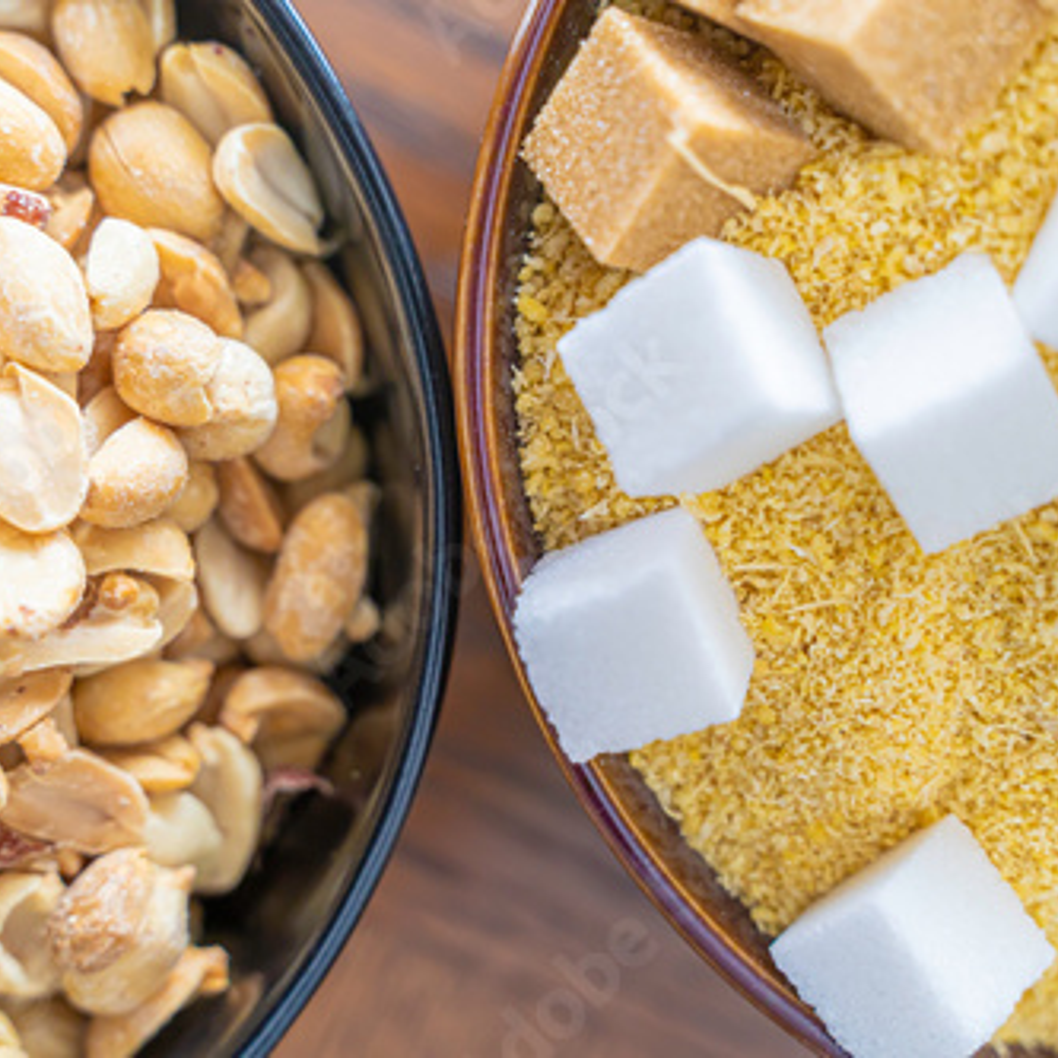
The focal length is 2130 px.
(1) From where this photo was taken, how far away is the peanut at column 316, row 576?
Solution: Maybe 18.6 centimeters.
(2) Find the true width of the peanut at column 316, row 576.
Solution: I'd say 0.8 centimeters.
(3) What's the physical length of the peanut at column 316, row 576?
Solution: around 1.5 centimeters
